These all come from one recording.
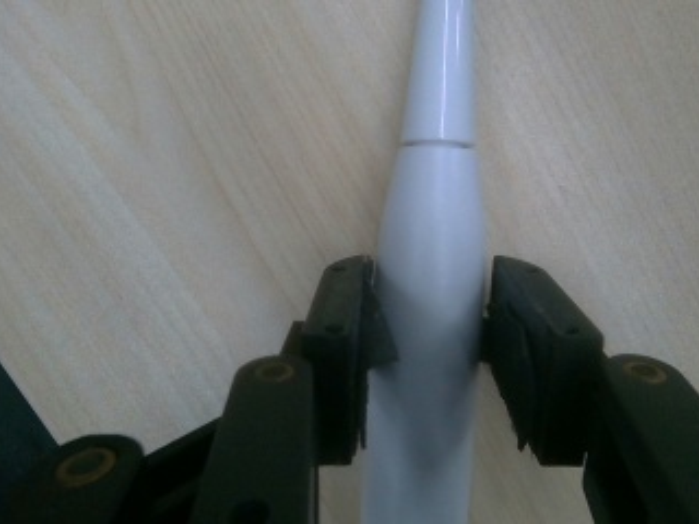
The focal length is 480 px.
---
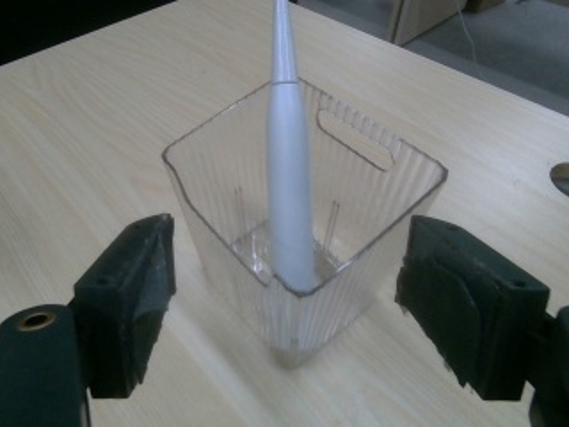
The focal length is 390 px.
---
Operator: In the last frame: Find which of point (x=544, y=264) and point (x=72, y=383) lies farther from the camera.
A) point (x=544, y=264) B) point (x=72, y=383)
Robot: A)
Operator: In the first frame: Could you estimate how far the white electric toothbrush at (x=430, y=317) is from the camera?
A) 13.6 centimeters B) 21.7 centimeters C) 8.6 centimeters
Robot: C)
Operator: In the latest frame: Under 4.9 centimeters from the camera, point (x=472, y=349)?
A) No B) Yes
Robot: A)
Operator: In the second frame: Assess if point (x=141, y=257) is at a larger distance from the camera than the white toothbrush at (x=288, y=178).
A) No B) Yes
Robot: A)
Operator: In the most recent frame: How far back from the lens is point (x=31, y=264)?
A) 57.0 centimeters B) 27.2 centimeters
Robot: B)
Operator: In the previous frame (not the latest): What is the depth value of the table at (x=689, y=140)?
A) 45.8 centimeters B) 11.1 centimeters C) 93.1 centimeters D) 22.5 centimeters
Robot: B)
